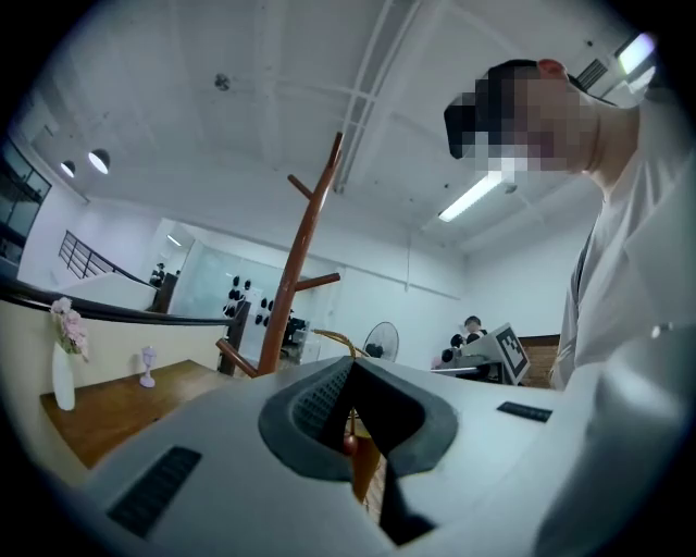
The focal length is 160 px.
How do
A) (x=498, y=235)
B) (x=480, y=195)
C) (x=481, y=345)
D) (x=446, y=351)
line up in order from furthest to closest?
(x=498, y=235) → (x=480, y=195) → (x=446, y=351) → (x=481, y=345)

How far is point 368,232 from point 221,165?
3.02 meters

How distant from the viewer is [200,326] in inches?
37.22

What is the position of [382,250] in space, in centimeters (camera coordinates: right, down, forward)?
(53.0, -40.8, 263.4)

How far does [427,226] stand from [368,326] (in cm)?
199.8

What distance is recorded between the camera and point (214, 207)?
2.10 meters

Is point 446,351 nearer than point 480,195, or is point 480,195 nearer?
point 446,351

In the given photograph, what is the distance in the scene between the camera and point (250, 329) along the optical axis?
343.6 cm

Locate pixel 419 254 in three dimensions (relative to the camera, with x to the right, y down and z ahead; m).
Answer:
(1.247, -0.390, 2.812)

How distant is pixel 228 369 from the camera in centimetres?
161.1

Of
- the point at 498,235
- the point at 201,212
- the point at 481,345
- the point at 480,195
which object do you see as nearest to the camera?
the point at 481,345

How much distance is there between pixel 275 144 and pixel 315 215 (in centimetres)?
278.4

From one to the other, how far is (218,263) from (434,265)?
199.09 inches

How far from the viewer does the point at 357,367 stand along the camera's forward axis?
0.10 meters

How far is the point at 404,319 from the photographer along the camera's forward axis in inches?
97.58

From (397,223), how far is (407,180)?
80.4 centimetres

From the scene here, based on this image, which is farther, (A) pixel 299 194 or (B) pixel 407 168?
(A) pixel 299 194

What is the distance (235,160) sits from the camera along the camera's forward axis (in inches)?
91.83

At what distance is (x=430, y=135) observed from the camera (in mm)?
1514

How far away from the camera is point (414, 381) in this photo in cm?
6.9

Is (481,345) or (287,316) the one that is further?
(287,316)

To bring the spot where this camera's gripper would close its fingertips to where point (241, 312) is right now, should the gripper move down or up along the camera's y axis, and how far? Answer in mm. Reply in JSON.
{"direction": "down", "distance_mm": 428}

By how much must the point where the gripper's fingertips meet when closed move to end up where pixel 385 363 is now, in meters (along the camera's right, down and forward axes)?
(0.015, 0.003, -0.013)

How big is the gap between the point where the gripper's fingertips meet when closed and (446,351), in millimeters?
172

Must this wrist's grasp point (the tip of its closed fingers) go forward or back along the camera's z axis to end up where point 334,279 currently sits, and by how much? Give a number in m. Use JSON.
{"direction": "forward", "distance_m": 0.211}

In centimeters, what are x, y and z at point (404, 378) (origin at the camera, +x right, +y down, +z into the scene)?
(2.8, 5.2, 7.4)

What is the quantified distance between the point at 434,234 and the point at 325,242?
213.1cm
